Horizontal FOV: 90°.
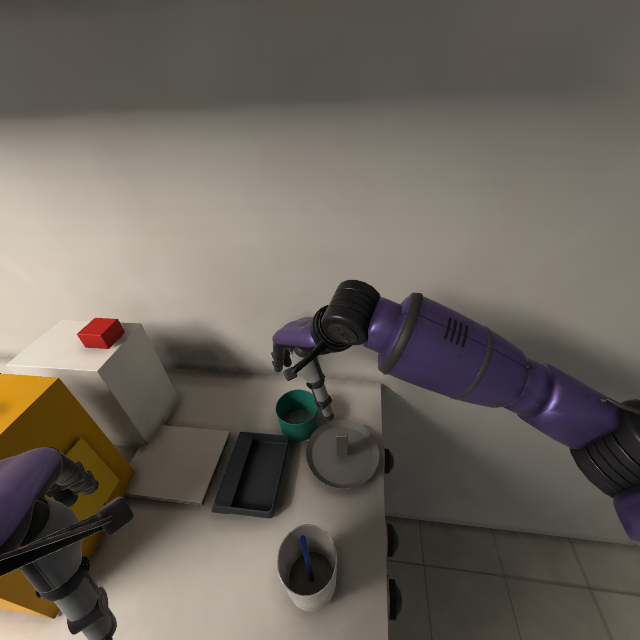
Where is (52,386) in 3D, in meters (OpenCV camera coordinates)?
(-0.461, 0.115, 0.545)

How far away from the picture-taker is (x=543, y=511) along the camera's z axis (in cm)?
132.6

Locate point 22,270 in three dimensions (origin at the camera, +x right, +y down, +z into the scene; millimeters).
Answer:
(-826, -137, 878)

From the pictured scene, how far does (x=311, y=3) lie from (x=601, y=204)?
614mm

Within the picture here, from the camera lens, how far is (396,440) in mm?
1148

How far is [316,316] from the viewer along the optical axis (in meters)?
0.58

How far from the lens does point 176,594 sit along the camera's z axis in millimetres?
586

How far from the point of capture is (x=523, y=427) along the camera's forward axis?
1.01 meters

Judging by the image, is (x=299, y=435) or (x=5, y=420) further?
(x=299, y=435)

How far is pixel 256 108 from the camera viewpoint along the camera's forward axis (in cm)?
57.1

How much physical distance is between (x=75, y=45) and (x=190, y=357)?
0.76 m

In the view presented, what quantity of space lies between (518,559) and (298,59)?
194.0 centimetres

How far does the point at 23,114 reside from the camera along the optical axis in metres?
0.63

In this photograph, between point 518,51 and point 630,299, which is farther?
point 630,299

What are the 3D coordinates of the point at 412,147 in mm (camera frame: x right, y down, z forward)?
(169, -315, 578)

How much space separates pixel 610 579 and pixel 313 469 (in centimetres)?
153.9

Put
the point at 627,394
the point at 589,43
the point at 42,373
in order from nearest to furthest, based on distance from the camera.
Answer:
the point at 589,43 → the point at 42,373 → the point at 627,394

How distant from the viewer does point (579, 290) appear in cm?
70.6

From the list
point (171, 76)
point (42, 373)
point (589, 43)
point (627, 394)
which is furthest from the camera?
point (627, 394)

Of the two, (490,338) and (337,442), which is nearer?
(490,338)

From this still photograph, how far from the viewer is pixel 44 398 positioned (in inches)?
20.94

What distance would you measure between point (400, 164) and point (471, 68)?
0.549 ft

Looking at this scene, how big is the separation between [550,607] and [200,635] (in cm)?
146.5
